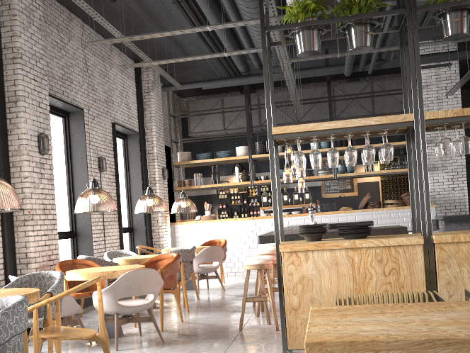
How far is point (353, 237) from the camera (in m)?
5.41
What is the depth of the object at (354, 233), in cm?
542.4
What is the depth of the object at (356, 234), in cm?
542.3
